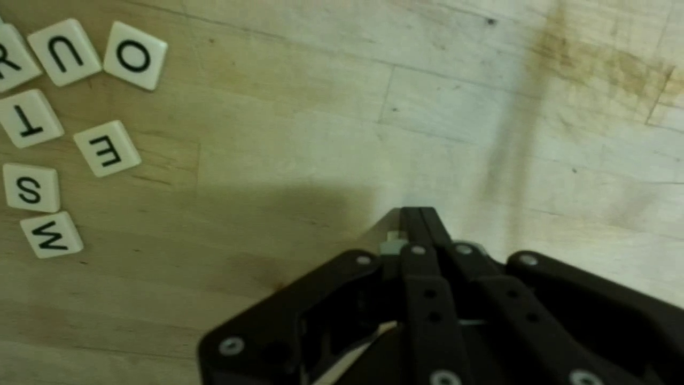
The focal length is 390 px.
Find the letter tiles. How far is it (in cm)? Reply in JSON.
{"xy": [107, 148], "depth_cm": 15.4}
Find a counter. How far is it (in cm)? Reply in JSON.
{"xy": [299, 123], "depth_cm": 15.8}
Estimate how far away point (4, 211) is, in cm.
16.6
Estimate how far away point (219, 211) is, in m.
0.170
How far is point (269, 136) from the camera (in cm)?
15.9
